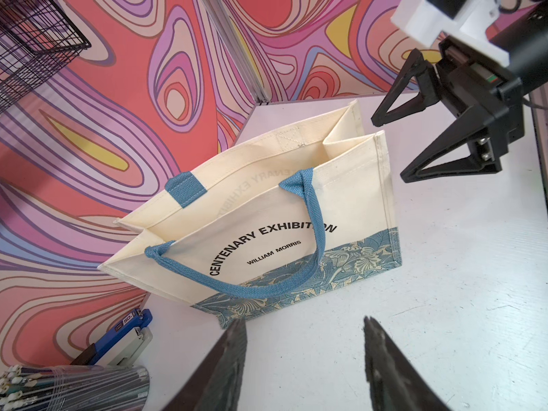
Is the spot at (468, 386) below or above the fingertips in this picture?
Below
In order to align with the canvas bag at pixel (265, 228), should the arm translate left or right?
Left
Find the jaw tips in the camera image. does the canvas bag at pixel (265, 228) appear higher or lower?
Higher
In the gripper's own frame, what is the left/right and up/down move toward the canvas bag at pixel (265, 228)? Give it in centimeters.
4.3 centimeters to the left, then 6.1 centimeters down
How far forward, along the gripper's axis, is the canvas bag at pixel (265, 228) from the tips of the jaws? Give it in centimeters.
~16.6 centimeters
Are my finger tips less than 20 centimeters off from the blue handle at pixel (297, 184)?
Yes
